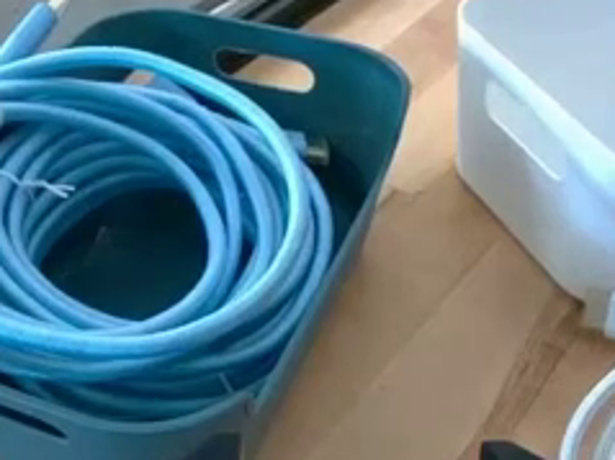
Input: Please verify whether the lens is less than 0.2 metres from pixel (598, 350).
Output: No.
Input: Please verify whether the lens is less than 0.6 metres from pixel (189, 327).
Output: Yes.
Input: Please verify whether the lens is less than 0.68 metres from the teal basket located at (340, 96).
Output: Yes.
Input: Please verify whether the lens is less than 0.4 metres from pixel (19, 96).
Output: Yes.
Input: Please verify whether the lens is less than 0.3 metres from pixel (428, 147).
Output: No.
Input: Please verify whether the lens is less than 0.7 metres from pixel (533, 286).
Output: Yes.
